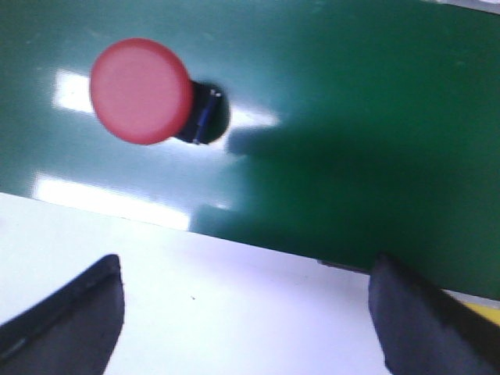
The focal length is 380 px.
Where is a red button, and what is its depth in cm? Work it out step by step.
Position in the image: (141, 87)
Edges: (121, 40), (160, 140)
Size in the image = sqrt((160 - 121)^2 + (140 - 40)^2) = 107 px
Actual size: about 3.8 cm
Depth = focal length * actual size / size in the image = 380 * 3.8 / 107 = 13.5 cm
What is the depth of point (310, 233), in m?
0.218
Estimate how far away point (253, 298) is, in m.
0.296
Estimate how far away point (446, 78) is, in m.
0.208
